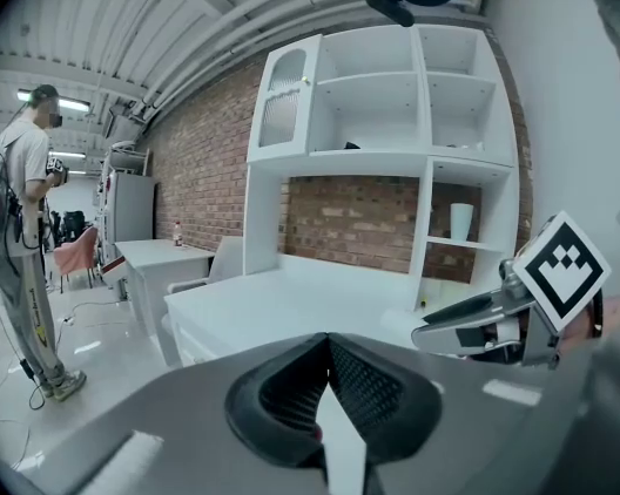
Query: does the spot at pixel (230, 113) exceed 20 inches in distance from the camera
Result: Yes.
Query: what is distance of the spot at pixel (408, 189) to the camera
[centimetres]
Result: Depth: 72.9 centimetres.
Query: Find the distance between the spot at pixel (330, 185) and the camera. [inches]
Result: 35.6 inches from the camera.
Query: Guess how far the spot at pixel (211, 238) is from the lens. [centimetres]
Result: It's roughly 141.5 centimetres from the lens.
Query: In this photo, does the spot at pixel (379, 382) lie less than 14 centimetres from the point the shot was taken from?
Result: Yes.
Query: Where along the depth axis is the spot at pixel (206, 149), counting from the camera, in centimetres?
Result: Roughly 140.4 centimetres.
